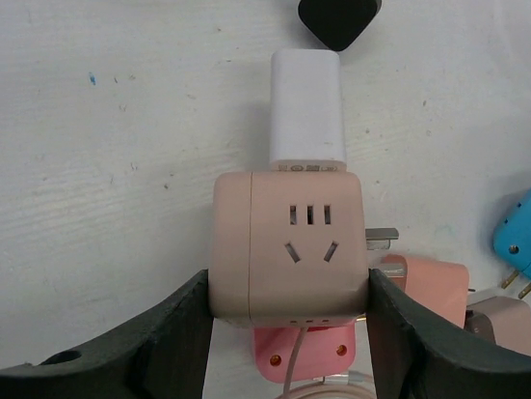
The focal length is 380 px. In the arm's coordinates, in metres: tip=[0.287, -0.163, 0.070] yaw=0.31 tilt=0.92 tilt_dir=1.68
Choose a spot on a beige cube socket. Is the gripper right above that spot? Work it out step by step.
Beige cube socket: pixel (290, 244)
Spot straight below the gripper: (293, 275)
Offset right in the picture ≈ -0.004 m
Offset up in the picture ≈ 0.013 m
Picture right, in the arm's axes = (cos(yaw), sin(yaw)) = (cos(0.31), sin(0.31)) = (0.952, 0.305)
Picture up, in the arm's axes = (-sin(yaw), cos(yaw)) = (-0.305, 0.952)
Move = offset right × picture right + offset up × picture up = -0.004 × (0.952, 0.305) + 0.013 × (-0.305, 0.952) = (-0.008, 0.011) m
New position = tip + move = (0.287, -0.163) + (-0.008, 0.011) = (0.279, -0.152) m
Length of the move = √((-0.008)² + 0.011²) = 0.014 m
Lined up (within 0.02 m)? 0.014 < 0.02, so yes
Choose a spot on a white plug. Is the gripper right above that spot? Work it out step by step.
White plug: pixel (306, 109)
Spot straight below the gripper: (293, 275)
Offset right in the picture ≈ 0.006 m
Offset up in the picture ≈ 0.066 m
Picture right, in the arm's axes = (cos(yaw), sin(yaw)) = (cos(0.31), sin(0.31)) = (0.952, 0.305)
Picture up, in the arm's axes = (-sin(yaw), cos(yaw)) = (-0.305, 0.952)
Move = offset right × picture right + offset up × picture up = 0.006 × (0.952, 0.305) + 0.066 × (-0.305, 0.952) = (-0.014, 0.065) m
New position = tip + move = (0.287, -0.163) + (-0.014, 0.065) = (0.273, -0.098) m
Length of the move = √((-0.014)² + 0.065²) = 0.066 m
Lined up (within 0.02 m)? 0.066 ≥ 0.02, so no
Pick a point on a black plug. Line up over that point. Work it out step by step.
Black plug: pixel (337, 8)
Spot straight below the gripper: (293, 275)
Offset right in the picture ≈ 0.029 m
Offset up in the picture ≈ 0.131 m
Picture right, in the arm's axes = (cos(yaw), sin(yaw)) = (cos(0.31), sin(0.31)) = (0.952, 0.305)
Picture up, in the arm's axes = (-sin(yaw), cos(yaw)) = (-0.305, 0.952)
Move = offset right × picture right + offset up × picture up = 0.029 × (0.952, 0.305) + 0.131 × (-0.305, 0.952) = (-0.012, 0.134) m
New position = tip + move = (0.287, -0.163) + (-0.012, 0.134) = (0.275, -0.029) m
Length of the move = √((-0.012)² + 0.134²) = 0.135 m
Lined up to begin with (within 0.02 m)? 0.135 ≥ 0.02, so no
